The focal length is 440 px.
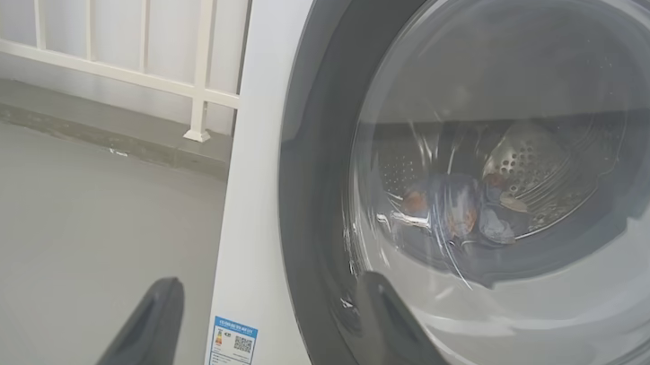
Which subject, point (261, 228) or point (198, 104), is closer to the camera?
point (261, 228)

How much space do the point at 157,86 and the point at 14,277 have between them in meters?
0.768

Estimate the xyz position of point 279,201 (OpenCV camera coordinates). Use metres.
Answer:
(-0.051, 0.023, 0.500)

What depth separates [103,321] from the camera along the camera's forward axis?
2.358ft

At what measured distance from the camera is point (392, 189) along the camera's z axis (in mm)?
531

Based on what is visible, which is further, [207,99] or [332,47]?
[207,99]

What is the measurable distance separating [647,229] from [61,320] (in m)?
0.863

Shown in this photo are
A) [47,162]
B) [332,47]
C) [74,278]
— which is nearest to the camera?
[332,47]

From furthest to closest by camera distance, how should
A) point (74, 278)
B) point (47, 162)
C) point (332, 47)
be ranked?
point (47, 162) > point (74, 278) > point (332, 47)

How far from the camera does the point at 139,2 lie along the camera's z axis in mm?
1279

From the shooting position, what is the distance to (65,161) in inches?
50.54

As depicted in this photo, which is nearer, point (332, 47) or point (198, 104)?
point (332, 47)

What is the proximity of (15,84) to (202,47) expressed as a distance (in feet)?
2.412

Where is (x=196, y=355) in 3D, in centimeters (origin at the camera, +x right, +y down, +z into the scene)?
(-21.8, 29.8, 70.0)

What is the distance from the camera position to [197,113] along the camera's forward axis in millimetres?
1355

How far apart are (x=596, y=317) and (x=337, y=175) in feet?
1.169

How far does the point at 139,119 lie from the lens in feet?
4.652

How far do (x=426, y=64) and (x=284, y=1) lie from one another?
15.9cm

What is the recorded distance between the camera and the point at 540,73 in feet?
1.564

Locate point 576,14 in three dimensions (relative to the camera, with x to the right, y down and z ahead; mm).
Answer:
(235, -155, 443)

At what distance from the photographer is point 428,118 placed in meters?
0.506

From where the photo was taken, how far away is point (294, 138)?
47.4 centimetres

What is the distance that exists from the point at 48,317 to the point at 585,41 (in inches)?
33.66
